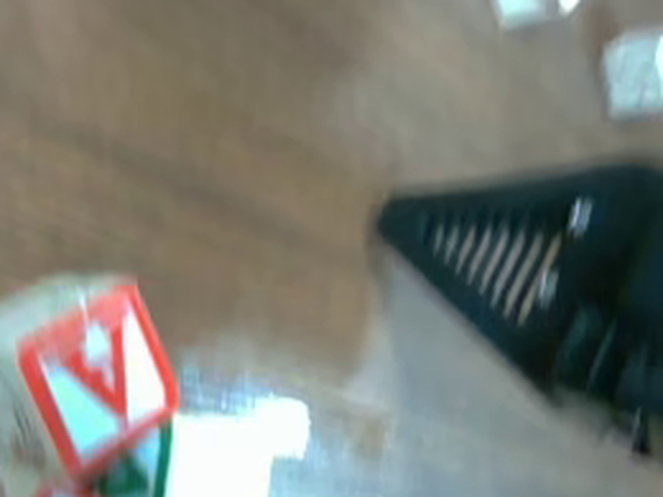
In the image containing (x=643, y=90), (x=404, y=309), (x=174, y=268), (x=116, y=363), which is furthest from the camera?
(x=643, y=90)

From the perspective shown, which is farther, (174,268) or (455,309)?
(455,309)

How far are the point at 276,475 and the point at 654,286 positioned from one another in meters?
0.115

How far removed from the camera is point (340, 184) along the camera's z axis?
25.7 cm

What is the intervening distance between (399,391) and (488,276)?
0.214 feet

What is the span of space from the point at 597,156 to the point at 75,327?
0.299 meters

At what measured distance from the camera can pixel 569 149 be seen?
0.372m

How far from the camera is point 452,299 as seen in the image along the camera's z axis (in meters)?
0.233

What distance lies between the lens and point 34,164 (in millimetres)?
181

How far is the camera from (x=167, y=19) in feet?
0.684

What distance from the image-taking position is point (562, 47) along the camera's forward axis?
0.367 meters

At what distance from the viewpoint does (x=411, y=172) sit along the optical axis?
0.284 meters

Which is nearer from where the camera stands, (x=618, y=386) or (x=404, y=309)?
(x=618, y=386)

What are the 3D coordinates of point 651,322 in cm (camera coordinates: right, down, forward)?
(6.8, 1.6, 17.8)

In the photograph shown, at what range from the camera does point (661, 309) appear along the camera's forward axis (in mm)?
180

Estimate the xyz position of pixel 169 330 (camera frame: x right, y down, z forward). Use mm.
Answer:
(-41, 21, 207)

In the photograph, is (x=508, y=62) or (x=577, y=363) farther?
(x=508, y=62)

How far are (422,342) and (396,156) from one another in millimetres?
65

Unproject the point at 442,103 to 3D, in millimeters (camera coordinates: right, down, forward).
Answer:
(39, -52, 299)

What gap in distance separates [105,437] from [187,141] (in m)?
0.084

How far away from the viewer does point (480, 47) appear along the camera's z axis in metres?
0.319

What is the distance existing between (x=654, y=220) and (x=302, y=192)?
97 mm

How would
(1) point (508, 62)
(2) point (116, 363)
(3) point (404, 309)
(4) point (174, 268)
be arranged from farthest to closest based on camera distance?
(1) point (508, 62) → (3) point (404, 309) → (4) point (174, 268) → (2) point (116, 363)
